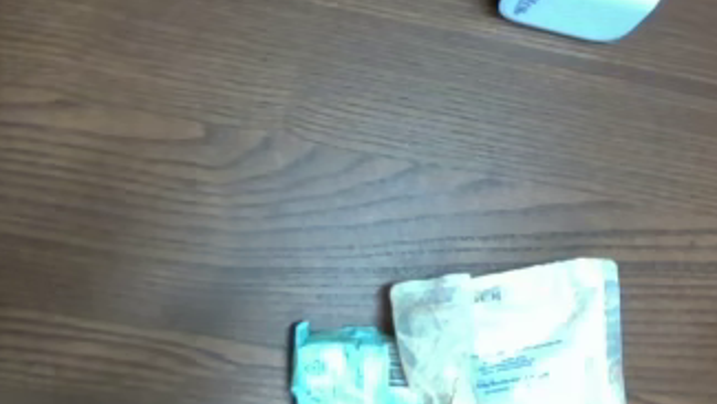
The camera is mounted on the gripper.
**Question:** Tell me how far into the scene point (197, 354) sits, measured from the camera. Answer in centimeters. Leave out the unit.
**Answer:** 41.0

**Question:** Give an estimate of the distance between point (221, 330) and point (334, 184). Answer in centimeters. Leave out the unit.
**Answer:** 10.9

**Question:** Compute the depth of point (334, 184) in camera coordinates. Answer in centimeters. Leave out the unit.
**Answer:** 43.8

**Question:** How far is point (89, 27) located from point (543, 279), in centimeters? Leave out the unit.
**Answer:** 31.2

**Question:** Estimate the camera's range to point (543, 279). Answer in centimeters. Leave out the unit.
**Answer:** 43.7

**Question:** Checking: how far is point (40, 58) from my camera right now, in centimeters? Leave out the unit.
**Answer:** 41.4

